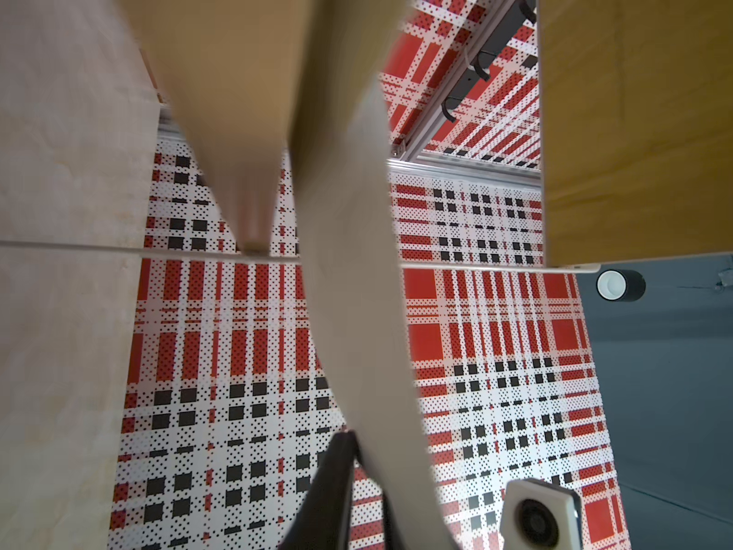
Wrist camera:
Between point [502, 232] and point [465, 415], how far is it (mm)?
About 397 millimeters

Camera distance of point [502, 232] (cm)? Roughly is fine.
About 74 centimeters

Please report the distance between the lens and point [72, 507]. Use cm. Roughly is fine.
About 28 centimeters

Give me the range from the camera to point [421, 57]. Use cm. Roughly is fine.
About 46 centimeters

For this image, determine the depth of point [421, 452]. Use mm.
About 61 millimeters

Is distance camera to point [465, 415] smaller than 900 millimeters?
Yep

